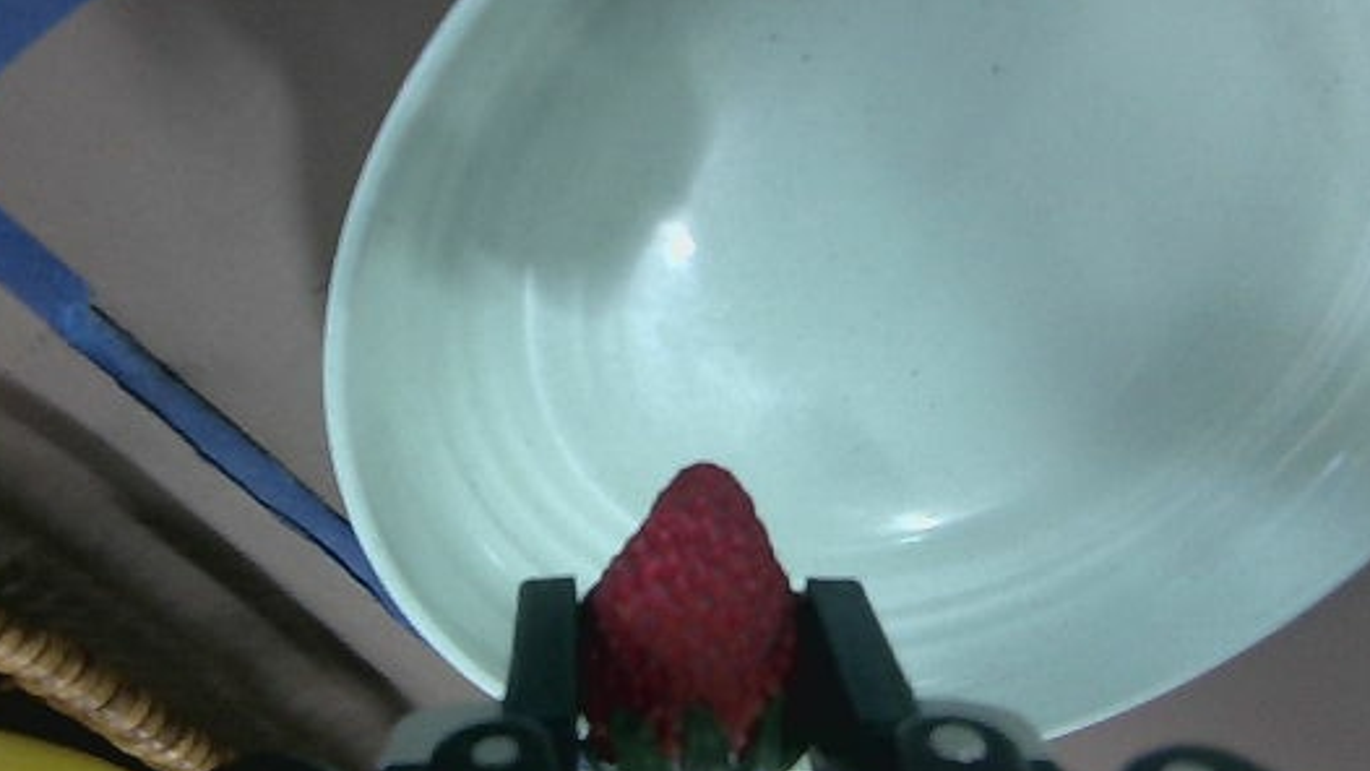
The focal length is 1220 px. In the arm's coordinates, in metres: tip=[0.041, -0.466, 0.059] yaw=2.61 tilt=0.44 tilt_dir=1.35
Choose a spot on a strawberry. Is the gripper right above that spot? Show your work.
Strawberry: at (688, 618)
Where the gripper would land: (696, 638)
Gap right in the picture ≈ -0.003 m
Gap up in the picture ≈ 0.019 m
Picture right, in the arm's axes = (cos(yaw), sin(yaw)) = (cos(2.61), sin(2.61)) = (-0.862, 0.507)
Picture up, in the arm's axes = (-sin(yaw), cos(yaw)) = (-0.507, -0.862)
Move = gap right × picture right + gap up × picture up = -0.003 × (-0.862, 0.507) + 0.019 × (-0.507, -0.862) = (-0.007, -0.018) m
Target = tip + move = (0.041, -0.466) + (-0.007, -0.018) = (0.034, -0.484) m
Distance to move = √((-0.007)² + (-0.018)²) = 0.019 m
Lined up (within 0.02 m)? 0.019 < 0.02, so yes
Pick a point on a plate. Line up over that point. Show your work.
Plate: at (915, 144)
Where the gripper would land: (696, 638)
Gap right in the picture ≈ 0.042 m
Gap up in the picture ≈ 0.042 m
Picture right, in the arm's axes = (cos(yaw), sin(yaw)) = (cos(2.61), sin(2.61)) = (-0.862, 0.507)
Picture up, in the arm's axes = (-sin(yaw), cos(yaw)) = (-0.507, -0.862)
Move = gap right × picture right + gap up × picture up = 0.042 × (-0.862, 0.507) + 0.042 × (-0.507, -0.862) = (-0.057, -0.015) m
Target = tip + move = (0.041, -0.466) + (-0.057, -0.015) = (-0.016, -0.481) m
Distance to move = √((-0.057)² + (-0.015)²) = 0.059 m
Lined up to begin with (within 0.02 m)? 0.059 ≥ 0.02, so no
